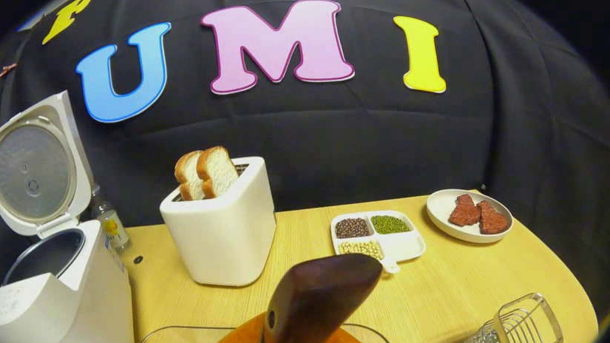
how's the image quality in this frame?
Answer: It's bright and mostly clear, with some wide-angle distortion and dark corners.
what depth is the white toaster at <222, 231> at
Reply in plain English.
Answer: It's 26.6 cm away.
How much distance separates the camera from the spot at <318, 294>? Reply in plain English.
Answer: The depth is 5.7 cm.
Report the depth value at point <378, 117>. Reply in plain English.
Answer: It's about 60.8 cm away.
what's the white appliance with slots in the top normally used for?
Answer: toasting bread
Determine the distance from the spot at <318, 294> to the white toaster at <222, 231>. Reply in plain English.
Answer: approx 23.7 cm
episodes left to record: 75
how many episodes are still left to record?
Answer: There are 75 episodes left to record.
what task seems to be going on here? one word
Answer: cooking
